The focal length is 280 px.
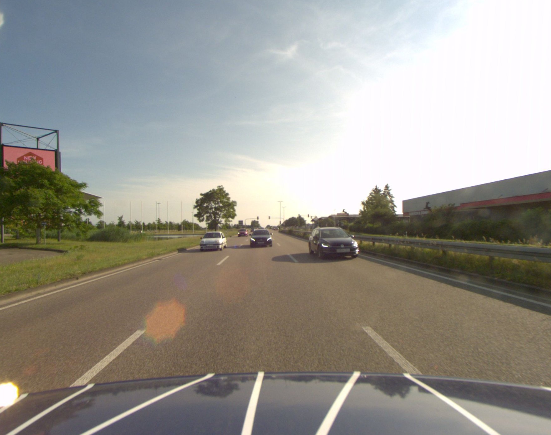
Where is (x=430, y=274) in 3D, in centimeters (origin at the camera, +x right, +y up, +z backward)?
(486, -183, -916)

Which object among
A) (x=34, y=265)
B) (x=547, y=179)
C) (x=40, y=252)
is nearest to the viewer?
(x=34, y=265)

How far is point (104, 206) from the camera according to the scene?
34.1 meters

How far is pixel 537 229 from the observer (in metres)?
30.5

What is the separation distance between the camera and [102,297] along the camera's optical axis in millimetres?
7050

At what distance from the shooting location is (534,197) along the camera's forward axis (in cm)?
3771

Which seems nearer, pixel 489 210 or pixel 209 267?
pixel 209 267

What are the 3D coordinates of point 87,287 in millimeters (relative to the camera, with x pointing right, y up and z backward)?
(-5905, -2178, -8434)

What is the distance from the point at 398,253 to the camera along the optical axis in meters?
12.0

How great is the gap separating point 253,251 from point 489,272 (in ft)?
45.9

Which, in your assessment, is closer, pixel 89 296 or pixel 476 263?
pixel 89 296

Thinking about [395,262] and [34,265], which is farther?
[34,265]

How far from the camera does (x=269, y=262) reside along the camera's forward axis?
13.2 metres

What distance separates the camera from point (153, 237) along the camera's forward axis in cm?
4187

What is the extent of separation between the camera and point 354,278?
891 cm

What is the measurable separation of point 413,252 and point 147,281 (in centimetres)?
973

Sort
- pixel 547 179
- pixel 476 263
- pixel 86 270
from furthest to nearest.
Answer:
pixel 547 179
pixel 86 270
pixel 476 263

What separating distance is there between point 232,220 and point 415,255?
208 ft

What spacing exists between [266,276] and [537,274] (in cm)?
680

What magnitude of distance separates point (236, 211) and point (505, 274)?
70.0 metres

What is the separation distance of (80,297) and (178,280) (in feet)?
9.25

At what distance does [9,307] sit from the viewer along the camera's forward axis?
629cm

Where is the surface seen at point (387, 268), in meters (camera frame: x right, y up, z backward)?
(4.06, -1.90, -10.53)
